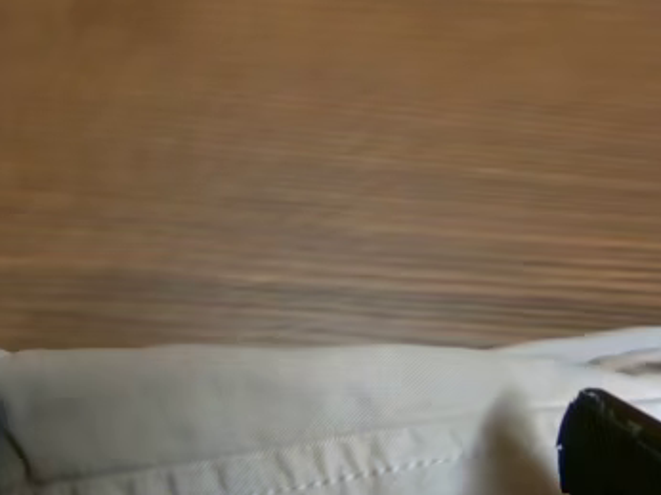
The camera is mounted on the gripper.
To center the cloth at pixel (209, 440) on the gripper's axis, what sideways and vertical motion is required in inches?

left 0.6 inches, then down 1.8 inches

Compute the distance along the gripper's forward axis from the finger tips to the cloth. Report lengths in inches.

roughly 1.4 inches

